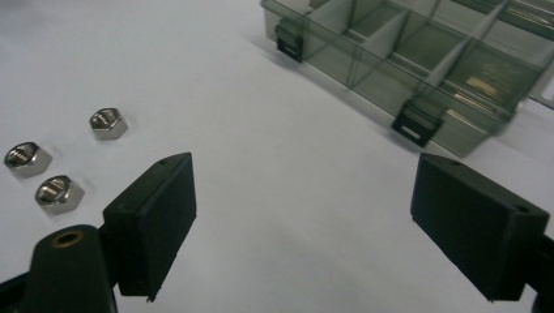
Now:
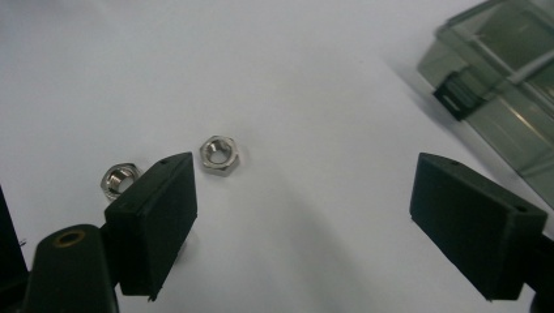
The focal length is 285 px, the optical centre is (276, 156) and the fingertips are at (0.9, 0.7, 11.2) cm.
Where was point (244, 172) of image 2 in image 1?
[132, 132]
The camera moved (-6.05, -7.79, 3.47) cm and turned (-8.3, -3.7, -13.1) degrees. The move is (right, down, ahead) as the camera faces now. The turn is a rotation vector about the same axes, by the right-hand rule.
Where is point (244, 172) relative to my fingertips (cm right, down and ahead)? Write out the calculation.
Match in image 1: (132, 132)
Lens distortion: small
Corrected for the turn = (132, 132) rotated by (8.3, 3.7, 13.1) degrees = (164, 61)
Parallax in y = 61 - 172 = -111 px
Pixels from centre = 61 - 156 = -95 px
Depth = (focal length * move down - pixels from centre * move ahead) / parallax = (285 * (-7.79) - (-95) * 3.47) / (-111) = (-2220.15 - (-329.65)) / (-111) = -1890.5 / (-111) = 17.0 cm
Right of the camera = (x - centre x) * depth / focal length = (244 - 276) * 17.0 / 285 = -1.9 cm
Down from the camera = (y - centre y) * depth / focal length = (172 - 156) * 17.0 / 285 = 1.0 cm
Offset = (right, down, depth) - fingertips = (-1.9, 1.0, 17.0) - (0.9, 0.7, 11.2) = (-2.8, 0.3, 5.8) cm
Would the fingertips close on that exact spot? no
